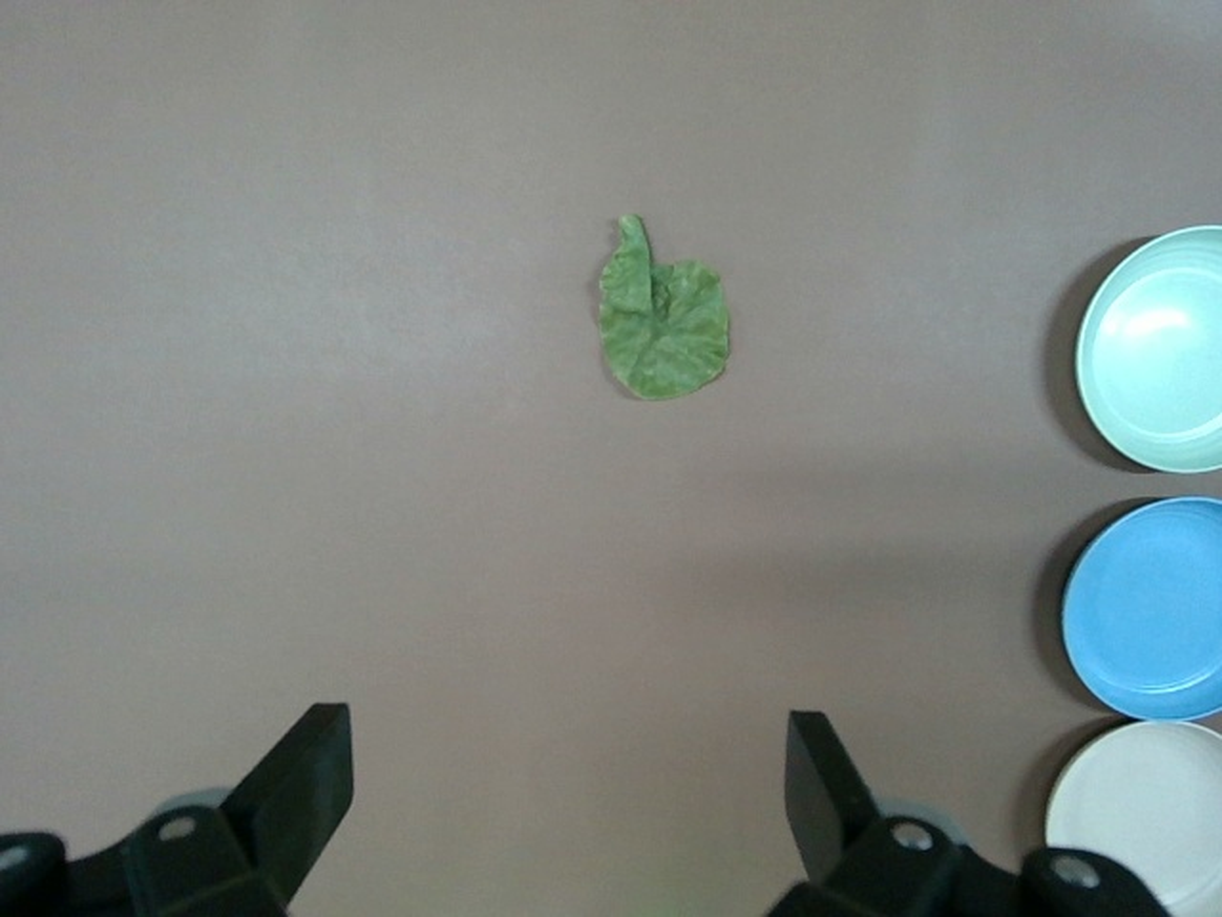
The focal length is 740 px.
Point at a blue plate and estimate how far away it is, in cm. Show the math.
Pixel: (1142, 593)
Opposite edges: (1141, 509), (1141, 717)
Size in the image = 717 - 509 = 208 px
True size ≈ 18.3 cm
Distance from the camera = focal length · true size / size in the image = 740 · 18.3 / 208 = 65.1 cm
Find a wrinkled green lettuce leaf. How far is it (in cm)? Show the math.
Pixel: (663, 319)
Opposite edges: (600, 307), (724, 307)
Size in the image = 724 - 600 = 124 px
True size ≈ 10.1 cm
Distance from the camera = focal length · true size / size in the image = 740 · 10.1 / 124 = 60.3 cm
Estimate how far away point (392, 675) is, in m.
0.645
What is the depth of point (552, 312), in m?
0.609
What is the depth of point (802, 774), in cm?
13.5
